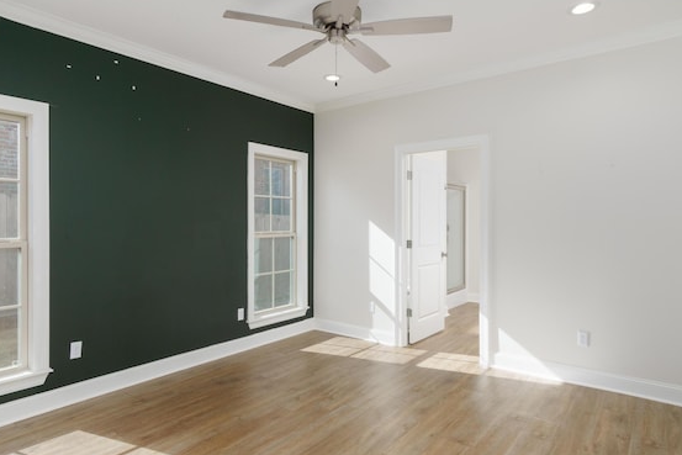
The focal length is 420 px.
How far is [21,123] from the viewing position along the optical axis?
2.90 m

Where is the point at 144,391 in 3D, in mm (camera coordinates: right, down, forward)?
(-1554, 1298, 3325)

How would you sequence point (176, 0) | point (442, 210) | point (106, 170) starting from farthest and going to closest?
point (442, 210) → point (106, 170) → point (176, 0)

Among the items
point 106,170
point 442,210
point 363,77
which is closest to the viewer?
point 106,170

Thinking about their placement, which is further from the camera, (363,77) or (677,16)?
(363,77)

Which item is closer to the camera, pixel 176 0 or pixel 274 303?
pixel 176 0

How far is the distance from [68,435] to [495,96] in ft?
13.9

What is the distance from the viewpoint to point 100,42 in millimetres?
3230

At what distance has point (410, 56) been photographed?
3682 mm

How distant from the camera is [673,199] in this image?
3.19 meters

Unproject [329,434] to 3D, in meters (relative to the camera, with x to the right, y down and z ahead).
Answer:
(-0.07, 1.32, 2.71)

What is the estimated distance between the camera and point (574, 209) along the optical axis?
3.58 metres

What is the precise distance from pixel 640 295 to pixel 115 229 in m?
4.12

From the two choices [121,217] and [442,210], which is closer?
[121,217]

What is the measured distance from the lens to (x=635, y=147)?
3.33 m

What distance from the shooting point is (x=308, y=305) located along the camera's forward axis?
17.0ft

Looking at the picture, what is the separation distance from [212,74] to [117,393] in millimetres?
2923

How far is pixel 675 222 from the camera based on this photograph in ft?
10.5

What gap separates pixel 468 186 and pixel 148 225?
546cm

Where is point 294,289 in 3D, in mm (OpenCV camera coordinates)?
(-571, 746, 5133)

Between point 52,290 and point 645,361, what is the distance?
4.43 m

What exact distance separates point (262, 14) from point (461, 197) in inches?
205

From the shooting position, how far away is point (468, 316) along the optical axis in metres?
6.15
